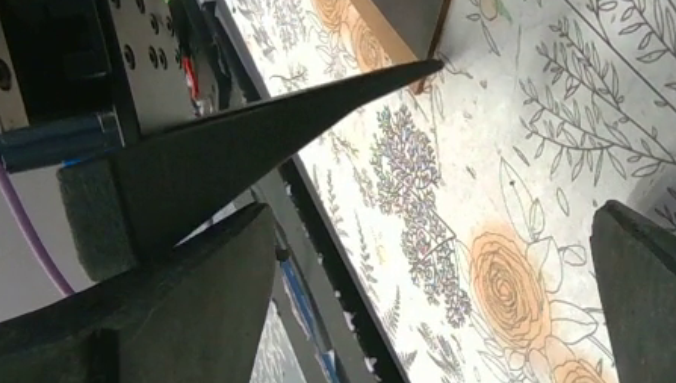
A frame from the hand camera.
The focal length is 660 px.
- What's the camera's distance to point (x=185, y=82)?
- About 8.1 inches.
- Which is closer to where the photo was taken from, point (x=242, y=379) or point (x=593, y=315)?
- Pretty sure it's point (x=242, y=379).
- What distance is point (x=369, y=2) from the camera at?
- About 9.3 inches from the camera.
